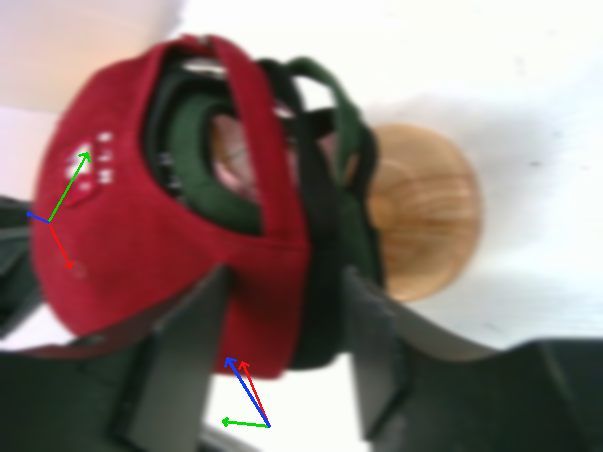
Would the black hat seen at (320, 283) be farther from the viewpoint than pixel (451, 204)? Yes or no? no
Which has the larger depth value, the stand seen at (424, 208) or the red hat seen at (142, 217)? stand
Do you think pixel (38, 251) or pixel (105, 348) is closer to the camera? pixel (105, 348)
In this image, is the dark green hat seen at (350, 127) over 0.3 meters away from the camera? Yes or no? no
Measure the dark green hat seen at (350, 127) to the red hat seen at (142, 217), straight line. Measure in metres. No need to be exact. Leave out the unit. 0.09
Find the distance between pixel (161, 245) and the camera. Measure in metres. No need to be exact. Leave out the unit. 0.14
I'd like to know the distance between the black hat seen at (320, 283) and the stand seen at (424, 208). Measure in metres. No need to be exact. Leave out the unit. 0.16
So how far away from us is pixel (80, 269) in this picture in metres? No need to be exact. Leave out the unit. 0.15
